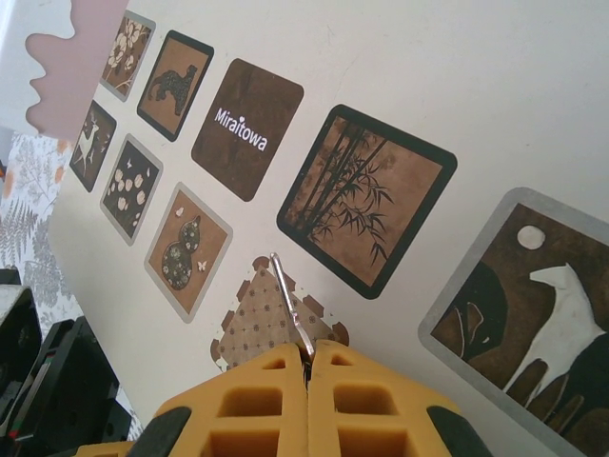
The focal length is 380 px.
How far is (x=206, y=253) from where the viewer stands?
0.420 feet

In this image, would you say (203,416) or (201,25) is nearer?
(203,416)

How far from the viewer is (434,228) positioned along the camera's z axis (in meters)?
0.081

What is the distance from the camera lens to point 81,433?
188 mm

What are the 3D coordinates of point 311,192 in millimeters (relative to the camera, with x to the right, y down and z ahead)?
(2, -9, 102)

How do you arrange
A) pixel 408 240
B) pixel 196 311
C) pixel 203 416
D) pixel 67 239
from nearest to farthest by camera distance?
pixel 203 416 → pixel 408 240 → pixel 196 311 → pixel 67 239

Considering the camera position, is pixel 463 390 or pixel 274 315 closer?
pixel 463 390

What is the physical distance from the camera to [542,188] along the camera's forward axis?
69 millimetres

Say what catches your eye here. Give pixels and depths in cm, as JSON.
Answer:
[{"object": "thin silver key", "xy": [287, 298], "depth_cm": 10.2}]

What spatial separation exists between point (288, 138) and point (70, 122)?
0.346m

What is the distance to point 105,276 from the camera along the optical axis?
16.8 centimetres

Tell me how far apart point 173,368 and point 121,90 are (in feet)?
0.433

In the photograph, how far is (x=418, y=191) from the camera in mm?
84

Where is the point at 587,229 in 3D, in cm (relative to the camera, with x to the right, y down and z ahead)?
(4.9, 0.0, 6.4)

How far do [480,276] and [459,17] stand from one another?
5.7 centimetres

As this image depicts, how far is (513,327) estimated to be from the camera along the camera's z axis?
0.228 feet

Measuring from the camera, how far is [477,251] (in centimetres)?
7.5

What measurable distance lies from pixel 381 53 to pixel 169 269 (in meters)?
0.102
